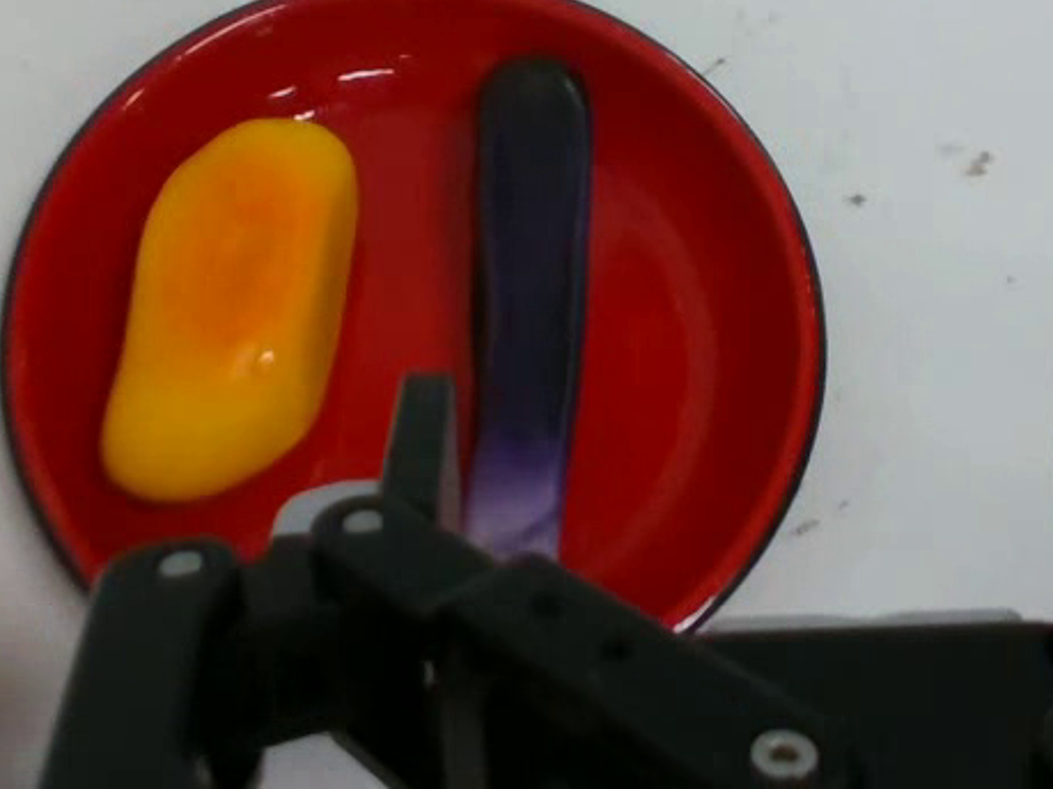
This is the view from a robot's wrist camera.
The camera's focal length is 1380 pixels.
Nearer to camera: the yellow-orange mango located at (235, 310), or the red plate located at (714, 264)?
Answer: the yellow-orange mango
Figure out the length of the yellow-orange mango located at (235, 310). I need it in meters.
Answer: 0.12 m
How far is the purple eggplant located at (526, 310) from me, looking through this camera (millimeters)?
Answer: 416 mm
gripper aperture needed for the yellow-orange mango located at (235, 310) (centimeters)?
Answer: 6 cm
